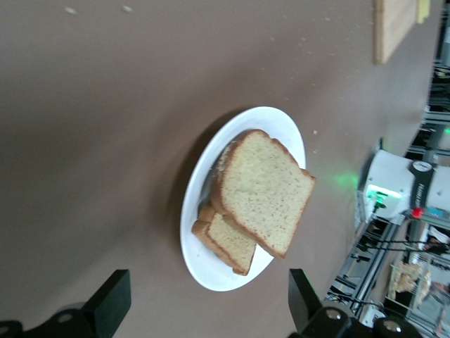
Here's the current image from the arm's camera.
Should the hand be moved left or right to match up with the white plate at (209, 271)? Left.
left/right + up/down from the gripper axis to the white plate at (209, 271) Left: 1.0 centimetres, down: 6.8 centimetres.
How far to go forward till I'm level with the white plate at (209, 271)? Around 15.0 centimetres.
